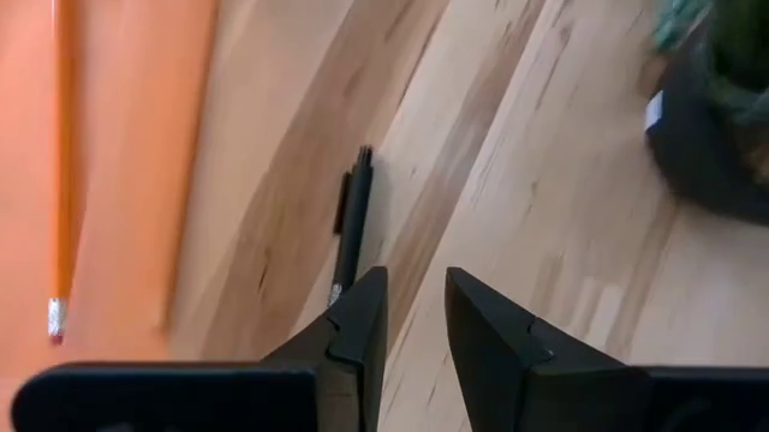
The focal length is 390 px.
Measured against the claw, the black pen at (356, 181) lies left.
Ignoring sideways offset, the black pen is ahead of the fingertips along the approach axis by 7.7 centimetres.
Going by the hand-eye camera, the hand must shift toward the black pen up.
